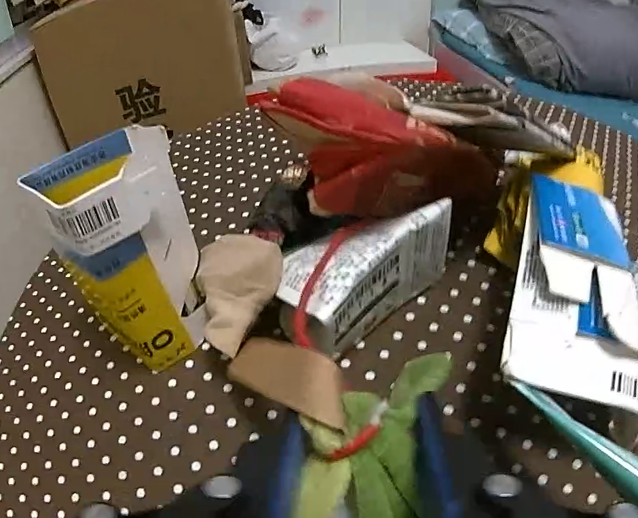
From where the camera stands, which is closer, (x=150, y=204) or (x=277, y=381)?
(x=277, y=381)

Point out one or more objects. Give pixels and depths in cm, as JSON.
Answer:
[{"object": "red bag", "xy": [383, 147], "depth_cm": 13.9}, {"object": "dotted brown table", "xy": [84, 426], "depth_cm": 15.8}, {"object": "teal wrapper", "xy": [600, 446], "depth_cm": 8.2}, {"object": "silver carton", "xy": [376, 269], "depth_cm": 15.3}, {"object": "cardboard box", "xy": [152, 59], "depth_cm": 78.7}, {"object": "bed", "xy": [593, 32], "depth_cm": 96.3}]

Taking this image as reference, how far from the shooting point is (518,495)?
64 mm

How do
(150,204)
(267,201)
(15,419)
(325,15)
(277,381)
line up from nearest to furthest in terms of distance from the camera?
(277,381) → (150,204) → (15,419) → (267,201) → (325,15)

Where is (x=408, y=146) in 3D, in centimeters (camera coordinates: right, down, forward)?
(3.0, -3.9, 13.7)

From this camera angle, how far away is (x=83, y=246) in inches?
4.90

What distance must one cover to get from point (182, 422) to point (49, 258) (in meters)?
0.171

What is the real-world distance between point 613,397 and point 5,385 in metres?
0.282

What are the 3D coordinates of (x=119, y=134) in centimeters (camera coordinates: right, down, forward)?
(-8.2, -5.2, 15.2)

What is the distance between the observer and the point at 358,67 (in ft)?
4.299

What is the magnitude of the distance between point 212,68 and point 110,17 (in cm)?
27.0

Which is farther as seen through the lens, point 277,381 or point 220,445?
point 220,445

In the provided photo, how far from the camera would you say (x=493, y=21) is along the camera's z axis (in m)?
1.199

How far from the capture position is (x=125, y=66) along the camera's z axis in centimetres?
77.7

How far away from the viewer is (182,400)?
0.542 feet

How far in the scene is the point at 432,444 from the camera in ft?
0.287

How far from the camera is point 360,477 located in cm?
10.0

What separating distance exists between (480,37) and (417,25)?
312 millimetres
